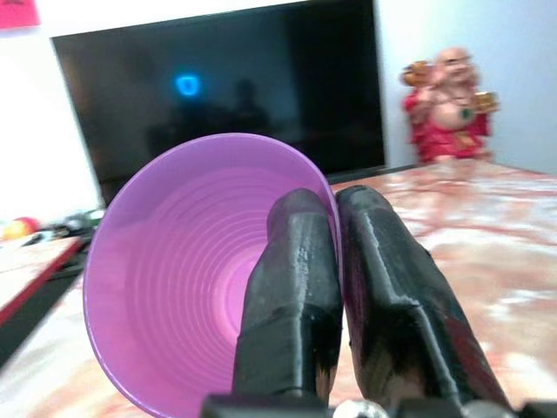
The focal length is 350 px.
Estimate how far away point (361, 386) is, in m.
0.077
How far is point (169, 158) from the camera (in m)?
0.109
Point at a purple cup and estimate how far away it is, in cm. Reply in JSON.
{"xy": [180, 239], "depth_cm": 13.0}
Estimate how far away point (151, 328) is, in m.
0.111
